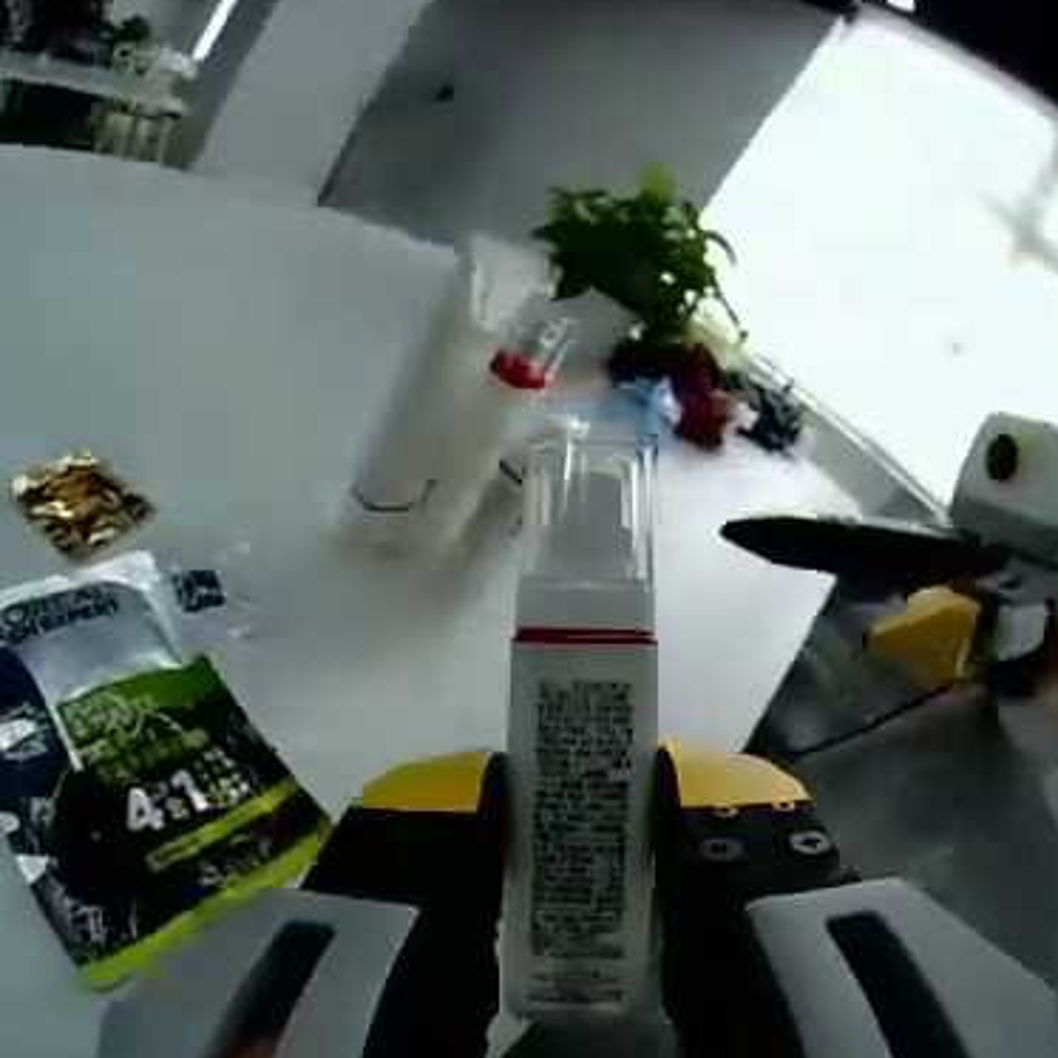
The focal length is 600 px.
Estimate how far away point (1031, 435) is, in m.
0.214
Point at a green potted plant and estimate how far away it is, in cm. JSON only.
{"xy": [633, 251], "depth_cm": 96.5}
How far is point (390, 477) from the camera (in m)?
0.316
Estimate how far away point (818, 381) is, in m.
2.117
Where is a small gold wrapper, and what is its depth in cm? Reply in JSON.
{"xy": [75, 494], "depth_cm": 23.3}
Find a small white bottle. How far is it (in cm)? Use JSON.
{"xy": [585, 648], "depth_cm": 11.0}
